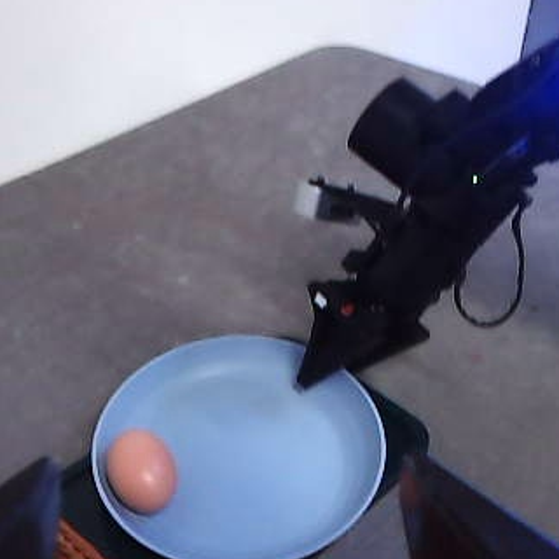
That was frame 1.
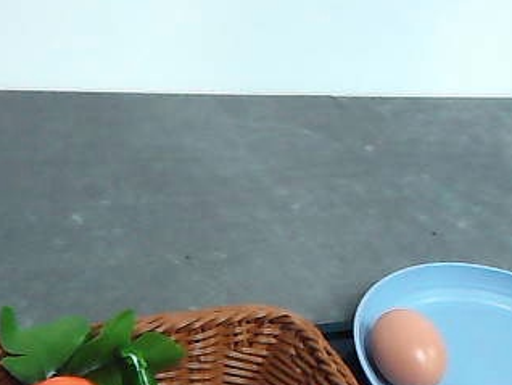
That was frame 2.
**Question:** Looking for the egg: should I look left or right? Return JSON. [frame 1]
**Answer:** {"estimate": "left"}

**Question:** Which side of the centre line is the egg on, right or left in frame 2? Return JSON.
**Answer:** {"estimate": "right"}

